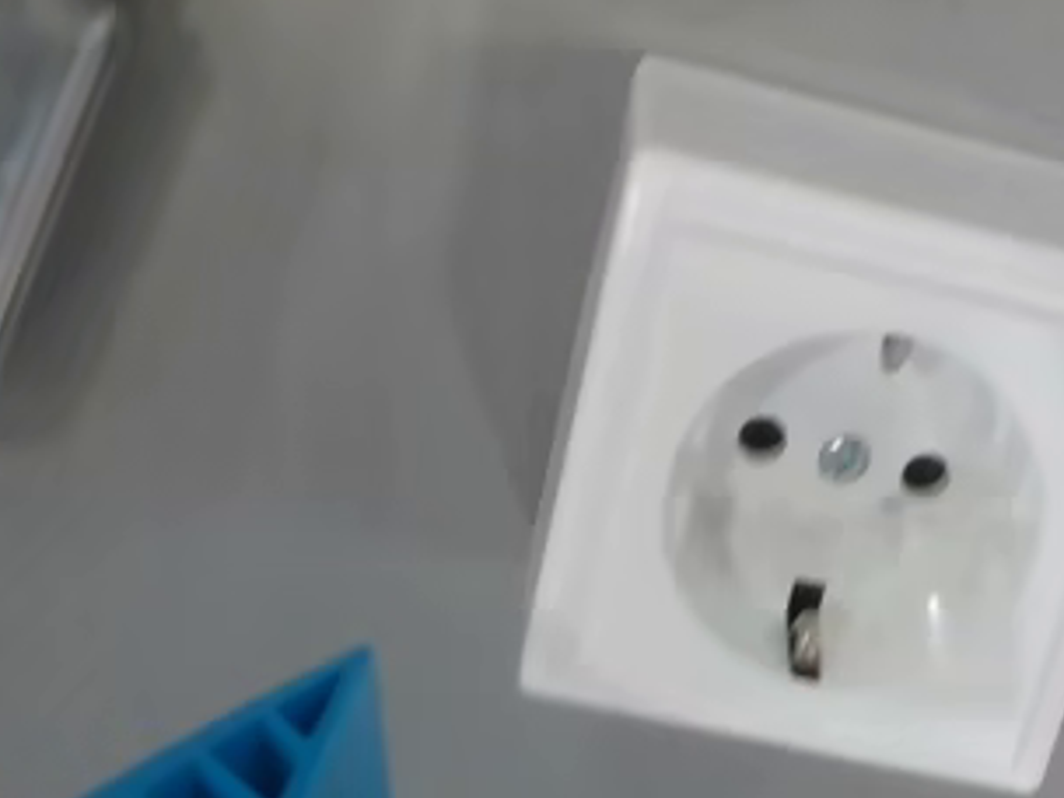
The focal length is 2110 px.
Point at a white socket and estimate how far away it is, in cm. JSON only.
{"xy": [883, 351], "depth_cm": 22.9}
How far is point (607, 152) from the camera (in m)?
0.254
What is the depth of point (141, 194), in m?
0.254
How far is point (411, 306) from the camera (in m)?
0.261
